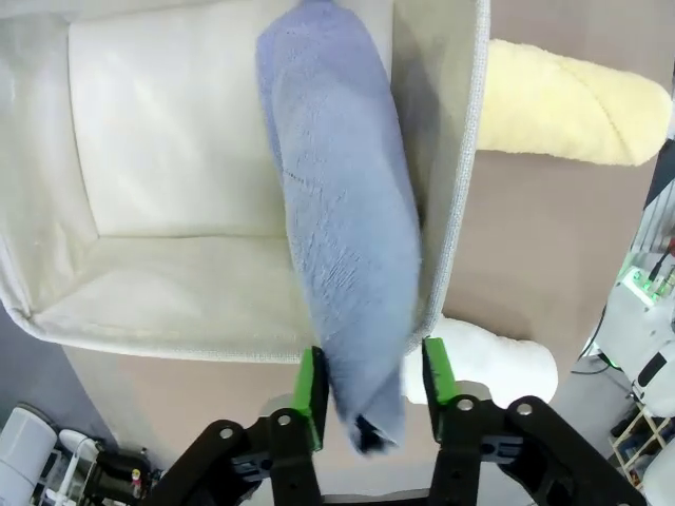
Going straight from the light blue cone seen at [338, 211] to pixel [324, 97] covers 6cm.
Pixel [572, 186] and pixel [278, 259] sit about 28cm from each other.
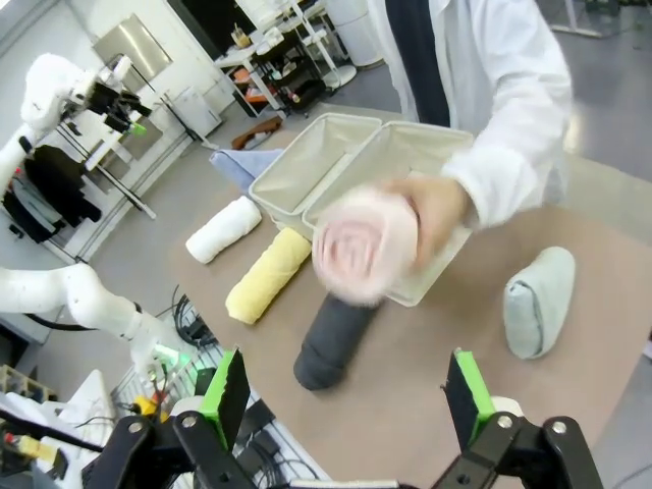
Going straight from pixel [350, 349] to the charcoal roll seen at [331, 341] covers 4cm.
Pixel [345, 39] and pixel [478, 260] sit about 313cm from each other.
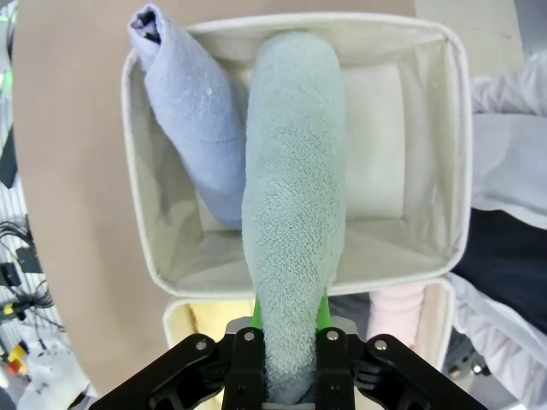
Going straight from pixel [106, 263] to the light blue towel seen at [192, 119] covers 30cm.
Pixel [538, 237] and the grey-green towel seen at [295, 213] sit about 32cm from each other.
